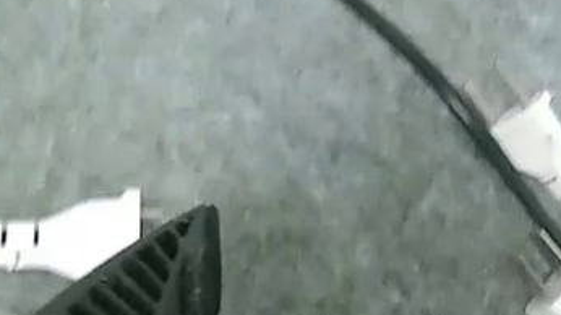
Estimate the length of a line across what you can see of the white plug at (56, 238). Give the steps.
Actual size ~ 1.5 cm
Edges: (52, 215), (65, 276)
Apparent size = sqrt((65 - 52)**2 + (276 - 215)**2) = 62 px
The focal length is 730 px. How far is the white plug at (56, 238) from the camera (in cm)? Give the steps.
Depth = focal length * actual size / apparent size = 730 * 1.5 / 62 = 17.7 cm
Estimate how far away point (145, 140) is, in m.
0.194
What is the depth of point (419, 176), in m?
0.220
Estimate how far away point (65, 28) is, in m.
0.196
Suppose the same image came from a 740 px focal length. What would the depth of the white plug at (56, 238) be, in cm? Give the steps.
Depth = focal length * actual size / apparent size = 740 * 1.5 / 62 = 17.9 cm
